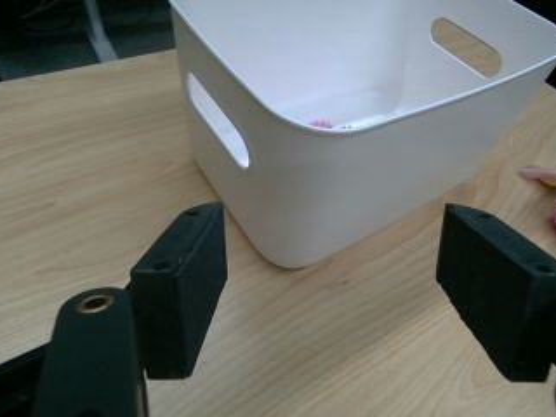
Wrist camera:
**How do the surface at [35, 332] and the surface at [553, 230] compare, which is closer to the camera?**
the surface at [35, 332]

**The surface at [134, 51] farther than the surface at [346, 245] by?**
134.1 centimetres

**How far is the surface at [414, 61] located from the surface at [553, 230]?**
21.7 centimetres

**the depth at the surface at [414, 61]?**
38.8 centimetres

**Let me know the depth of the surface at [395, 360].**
25.7 centimetres

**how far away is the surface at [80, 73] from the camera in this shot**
41.2 centimetres

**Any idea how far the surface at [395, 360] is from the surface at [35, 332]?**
23.6 centimetres

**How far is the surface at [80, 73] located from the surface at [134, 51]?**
139.0 centimetres

